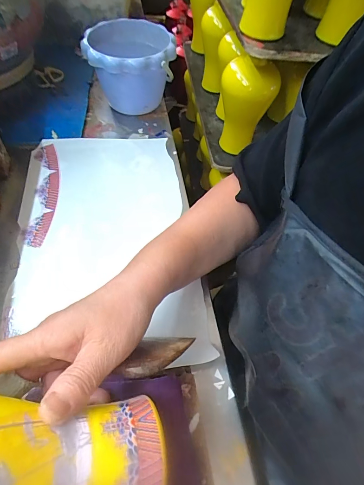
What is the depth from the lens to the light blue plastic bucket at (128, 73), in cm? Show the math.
Edge pixels: (126, 18), (127, 115)
True span parallel to the image plane ≈ 18.2 cm
Apparent span = √((127 − 126)² + (115 − 18)²) = 97 px
Focal length ≈ 300 px
Distance from the camera = focal length × true span ÷ apparent span = 300 × 18.2 ÷ 97 = 56.3 cm
